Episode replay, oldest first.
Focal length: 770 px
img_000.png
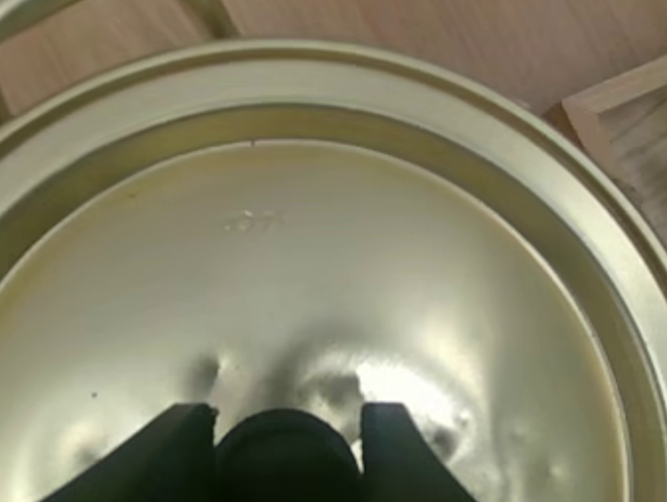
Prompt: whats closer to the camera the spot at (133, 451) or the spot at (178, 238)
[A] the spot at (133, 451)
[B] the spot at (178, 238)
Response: [A]

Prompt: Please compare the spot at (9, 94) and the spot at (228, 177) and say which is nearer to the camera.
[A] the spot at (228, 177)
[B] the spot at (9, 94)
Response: [A]

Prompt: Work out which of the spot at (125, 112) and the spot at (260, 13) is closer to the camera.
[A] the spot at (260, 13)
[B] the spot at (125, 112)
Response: [B]

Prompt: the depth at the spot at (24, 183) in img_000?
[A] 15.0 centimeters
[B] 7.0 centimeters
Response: [A]

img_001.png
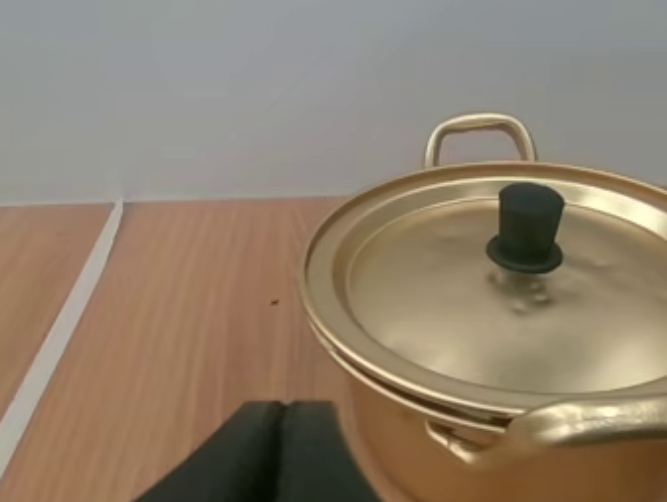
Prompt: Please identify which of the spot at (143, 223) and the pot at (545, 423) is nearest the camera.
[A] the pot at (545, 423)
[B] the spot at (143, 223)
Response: [A]

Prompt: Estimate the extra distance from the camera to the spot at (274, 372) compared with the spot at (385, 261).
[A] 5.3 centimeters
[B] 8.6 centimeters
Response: [A]

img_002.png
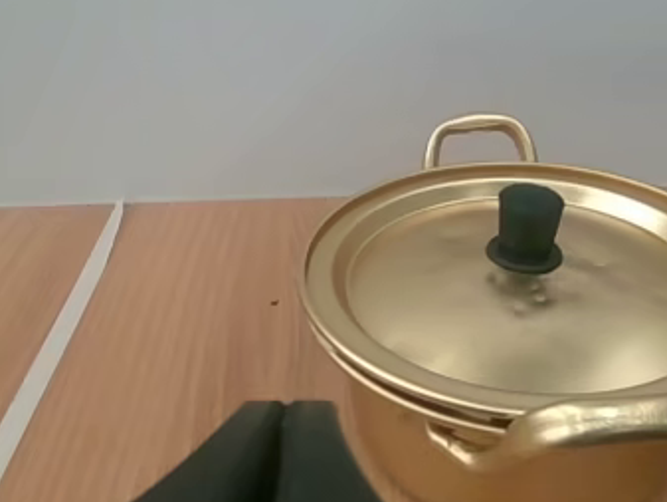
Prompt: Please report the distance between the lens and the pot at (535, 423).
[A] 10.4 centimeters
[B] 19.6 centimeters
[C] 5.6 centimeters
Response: [B]

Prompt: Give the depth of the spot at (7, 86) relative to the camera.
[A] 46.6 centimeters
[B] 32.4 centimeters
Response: [A]

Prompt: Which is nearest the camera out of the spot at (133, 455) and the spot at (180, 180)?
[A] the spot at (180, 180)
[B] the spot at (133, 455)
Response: [B]

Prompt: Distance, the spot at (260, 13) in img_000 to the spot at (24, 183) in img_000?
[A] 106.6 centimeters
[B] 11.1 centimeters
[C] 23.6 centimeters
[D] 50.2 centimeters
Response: [B]

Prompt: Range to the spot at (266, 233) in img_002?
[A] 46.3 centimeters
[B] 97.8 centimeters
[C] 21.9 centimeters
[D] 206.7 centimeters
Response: [A]

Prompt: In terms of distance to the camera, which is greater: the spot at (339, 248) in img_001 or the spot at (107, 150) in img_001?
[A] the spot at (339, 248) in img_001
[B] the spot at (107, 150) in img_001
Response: [B]

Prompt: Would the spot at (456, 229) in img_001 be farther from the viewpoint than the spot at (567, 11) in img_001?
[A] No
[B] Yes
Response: [A]

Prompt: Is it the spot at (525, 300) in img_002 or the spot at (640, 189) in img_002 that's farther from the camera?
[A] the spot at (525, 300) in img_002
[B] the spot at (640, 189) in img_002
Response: [B]

